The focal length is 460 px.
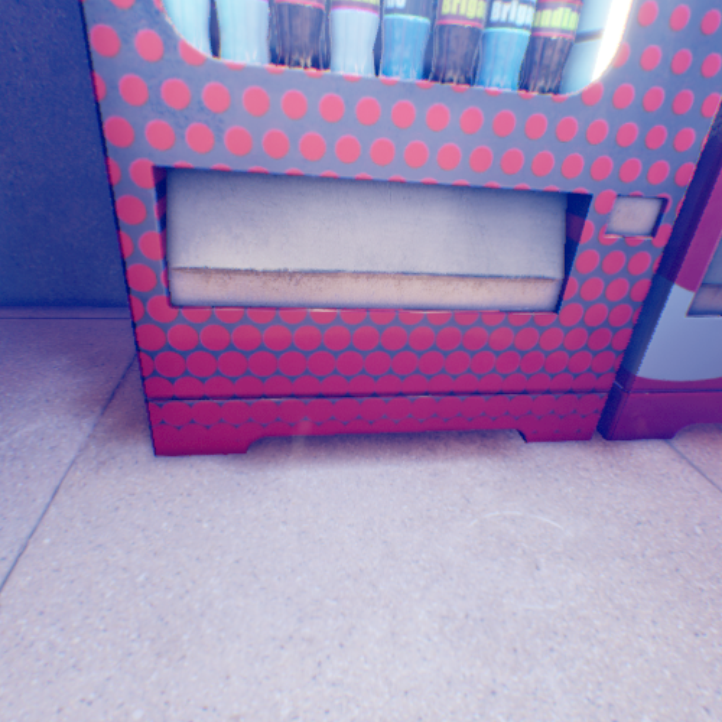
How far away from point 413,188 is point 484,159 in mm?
154

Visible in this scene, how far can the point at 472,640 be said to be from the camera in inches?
29.9

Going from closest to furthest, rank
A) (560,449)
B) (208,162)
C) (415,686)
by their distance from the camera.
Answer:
(415,686) < (208,162) < (560,449)

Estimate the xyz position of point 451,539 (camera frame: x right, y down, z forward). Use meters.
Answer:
(0.18, 0.35, 0.93)

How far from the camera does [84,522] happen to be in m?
0.90

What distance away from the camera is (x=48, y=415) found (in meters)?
1.17

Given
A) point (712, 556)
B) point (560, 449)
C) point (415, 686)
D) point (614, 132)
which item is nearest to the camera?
point (415, 686)

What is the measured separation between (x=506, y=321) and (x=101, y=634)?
0.93 m

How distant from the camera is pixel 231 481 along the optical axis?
3.35 feet

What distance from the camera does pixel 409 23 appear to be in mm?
847

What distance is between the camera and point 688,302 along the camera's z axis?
105 centimetres

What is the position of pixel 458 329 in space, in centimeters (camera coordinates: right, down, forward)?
(22, -7, 101)

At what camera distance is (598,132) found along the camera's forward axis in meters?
0.84

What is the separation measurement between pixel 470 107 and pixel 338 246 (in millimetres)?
343

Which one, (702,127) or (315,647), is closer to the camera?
(315,647)

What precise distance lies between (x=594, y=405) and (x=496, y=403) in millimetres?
272

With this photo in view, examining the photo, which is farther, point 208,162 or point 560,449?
point 560,449

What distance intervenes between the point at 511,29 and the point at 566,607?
1083mm

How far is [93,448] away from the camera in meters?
1.08

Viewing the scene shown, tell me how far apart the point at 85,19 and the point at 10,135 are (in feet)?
3.40

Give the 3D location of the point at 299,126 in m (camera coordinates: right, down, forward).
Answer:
(-0.10, -0.40, 0.77)

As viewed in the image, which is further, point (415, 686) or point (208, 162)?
point (208, 162)

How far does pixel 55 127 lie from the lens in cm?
143
